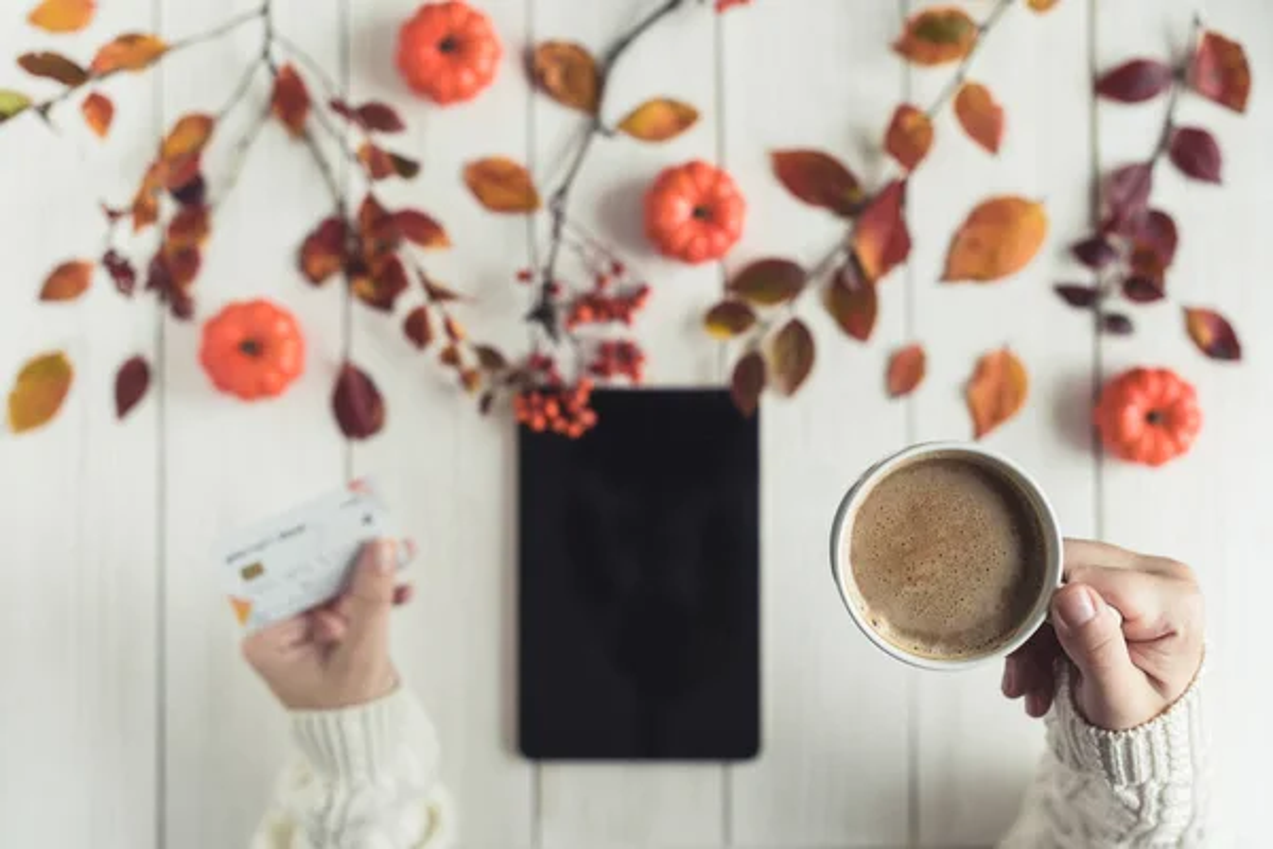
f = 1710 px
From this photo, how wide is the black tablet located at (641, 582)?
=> 4.9 inches.
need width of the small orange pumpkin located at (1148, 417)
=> 2.2 inches.
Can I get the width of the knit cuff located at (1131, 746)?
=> 2.7 inches.
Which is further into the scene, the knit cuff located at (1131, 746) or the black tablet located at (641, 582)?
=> The black tablet.
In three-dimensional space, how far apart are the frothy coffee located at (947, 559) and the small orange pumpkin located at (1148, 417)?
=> 9.4 inches.
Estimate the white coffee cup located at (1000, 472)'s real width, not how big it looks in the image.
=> 3.7 inches.
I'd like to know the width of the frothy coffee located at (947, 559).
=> 3.2 inches.
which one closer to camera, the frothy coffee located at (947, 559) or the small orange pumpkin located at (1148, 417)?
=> The frothy coffee.
